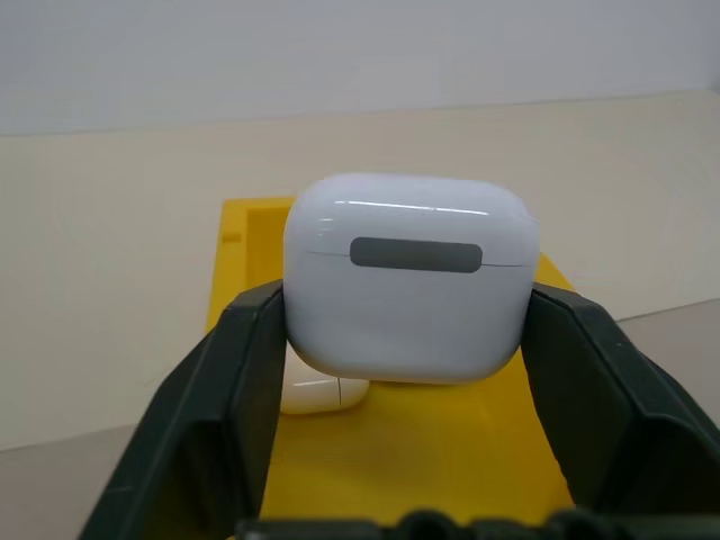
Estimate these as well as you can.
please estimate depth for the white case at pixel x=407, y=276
As far as I can tell, the white case at pixel x=407, y=276 is 3.4 inches from the camera.
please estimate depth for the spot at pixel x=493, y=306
As far as I can tell, the spot at pixel x=493, y=306 is 3.4 inches from the camera.
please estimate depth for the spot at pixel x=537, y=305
As far as I can tell, the spot at pixel x=537, y=305 is 3.6 inches from the camera.
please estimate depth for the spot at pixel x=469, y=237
As far as I can tell, the spot at pixel x=469, y=237 is 3.3 inches from the camera.
